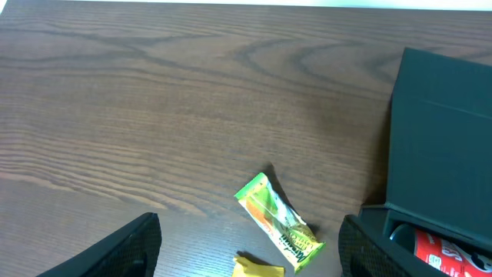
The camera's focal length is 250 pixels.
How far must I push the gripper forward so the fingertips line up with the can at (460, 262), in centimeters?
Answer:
8.5 cm
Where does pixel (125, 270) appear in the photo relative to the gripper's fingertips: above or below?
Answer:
below
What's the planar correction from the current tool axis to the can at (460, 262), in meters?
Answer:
right by 0.196 m, down by 0.131 m
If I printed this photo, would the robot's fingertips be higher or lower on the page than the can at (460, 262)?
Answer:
higher
